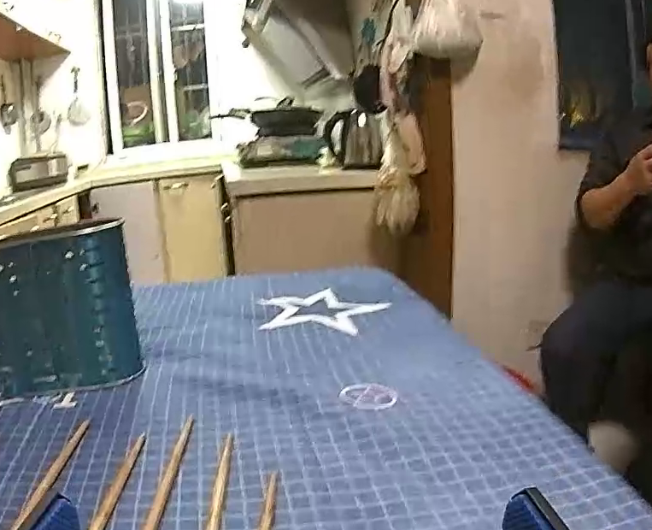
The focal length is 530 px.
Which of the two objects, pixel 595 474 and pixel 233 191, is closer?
pixel 595 474

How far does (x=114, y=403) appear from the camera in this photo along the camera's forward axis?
39.5 cm

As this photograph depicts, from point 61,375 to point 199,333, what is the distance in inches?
6.27

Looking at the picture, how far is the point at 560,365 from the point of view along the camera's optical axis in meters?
1.234

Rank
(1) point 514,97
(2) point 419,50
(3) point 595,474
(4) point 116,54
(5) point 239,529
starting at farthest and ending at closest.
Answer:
(4) point 116,54 > (1) point 514,97 > (2) point 419,50 > (3) point 595,474 > (5) point 239,529

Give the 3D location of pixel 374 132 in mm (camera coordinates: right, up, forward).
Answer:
(166, 449, 1732)

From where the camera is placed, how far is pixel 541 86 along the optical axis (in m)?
1.390

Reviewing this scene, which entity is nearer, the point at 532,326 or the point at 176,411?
the point at 176,411

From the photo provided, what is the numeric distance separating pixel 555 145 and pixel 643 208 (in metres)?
0.370

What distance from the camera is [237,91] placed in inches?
132.31

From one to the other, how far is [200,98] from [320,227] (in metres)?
2.203

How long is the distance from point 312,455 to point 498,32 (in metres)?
1.361

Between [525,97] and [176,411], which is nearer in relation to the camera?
[176,411]

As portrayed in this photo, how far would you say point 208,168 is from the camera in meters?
2.931

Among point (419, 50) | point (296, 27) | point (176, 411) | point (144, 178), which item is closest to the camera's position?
point (176, 411)

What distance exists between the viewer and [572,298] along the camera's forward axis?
62.13 inches

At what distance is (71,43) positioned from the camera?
295.3cm

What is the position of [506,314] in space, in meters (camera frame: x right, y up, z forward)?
(0.546, -0.137, 1.526)

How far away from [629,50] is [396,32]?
2.901 ft

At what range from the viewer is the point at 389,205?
4.894 ft

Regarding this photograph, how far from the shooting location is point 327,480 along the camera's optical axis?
29.2cm

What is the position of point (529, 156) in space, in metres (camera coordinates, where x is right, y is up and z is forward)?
(0.587, 0.327, 1.427)

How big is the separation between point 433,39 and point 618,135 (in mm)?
531
